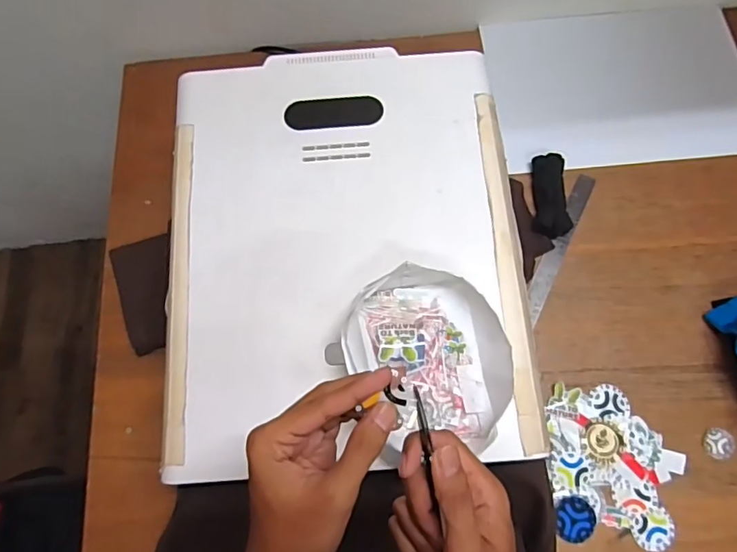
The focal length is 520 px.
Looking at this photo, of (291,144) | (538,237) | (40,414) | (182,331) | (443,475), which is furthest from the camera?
(40,414)

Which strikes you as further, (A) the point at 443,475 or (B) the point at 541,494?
(B) the point at 541,494

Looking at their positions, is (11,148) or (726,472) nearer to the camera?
(726,472)

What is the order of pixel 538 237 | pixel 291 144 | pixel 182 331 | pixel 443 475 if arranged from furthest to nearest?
pixel 538 237 → pixel 291 144 → pixel 182 331 → pixel 443 475

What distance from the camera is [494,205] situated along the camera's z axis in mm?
616

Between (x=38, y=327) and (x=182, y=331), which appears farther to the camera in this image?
(x=38, y=327)

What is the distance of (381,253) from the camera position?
60.1cm

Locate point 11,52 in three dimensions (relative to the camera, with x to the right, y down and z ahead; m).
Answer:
(-0.981, -0.616, 1.430)

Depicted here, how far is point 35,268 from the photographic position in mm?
1646

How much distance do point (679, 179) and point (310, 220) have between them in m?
0.574

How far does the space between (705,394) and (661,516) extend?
0.564ft

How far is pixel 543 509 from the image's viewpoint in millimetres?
609

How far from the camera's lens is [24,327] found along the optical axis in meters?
1.595

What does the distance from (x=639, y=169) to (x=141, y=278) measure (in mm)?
764

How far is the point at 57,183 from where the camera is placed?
65.62 inches

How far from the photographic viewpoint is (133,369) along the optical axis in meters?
0.722

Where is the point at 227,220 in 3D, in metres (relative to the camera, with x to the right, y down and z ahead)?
(-0.167, -0.065, 0.617)

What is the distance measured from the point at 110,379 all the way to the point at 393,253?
43.4 centimetres

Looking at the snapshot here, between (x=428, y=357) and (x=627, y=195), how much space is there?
464mm

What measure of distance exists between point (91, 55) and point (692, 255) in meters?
1.639

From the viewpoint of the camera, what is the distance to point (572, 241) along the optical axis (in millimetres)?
784

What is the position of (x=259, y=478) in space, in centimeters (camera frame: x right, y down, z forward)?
(-6.7, 12.4, 32.0)

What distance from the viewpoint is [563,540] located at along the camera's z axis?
65.4cm
